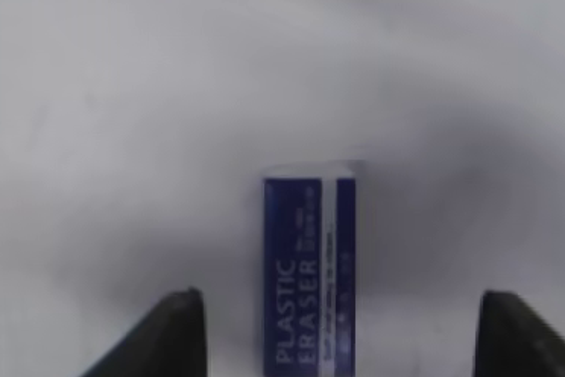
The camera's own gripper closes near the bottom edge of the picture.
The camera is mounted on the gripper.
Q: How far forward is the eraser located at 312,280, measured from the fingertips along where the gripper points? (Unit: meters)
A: Estimated 0.035 meters.
